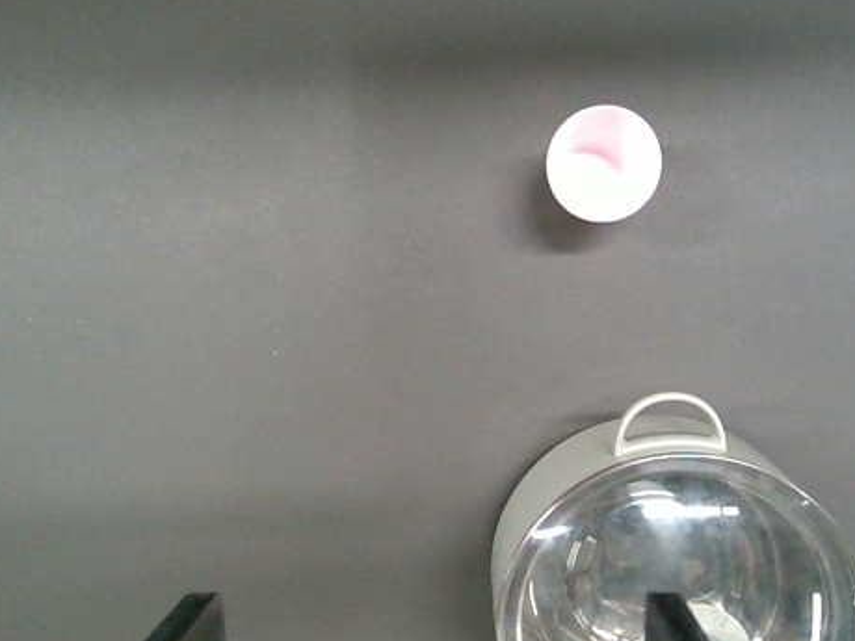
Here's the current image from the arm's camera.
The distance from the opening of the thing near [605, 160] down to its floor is 7.5 cm.
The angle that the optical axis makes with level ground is 85 deg.
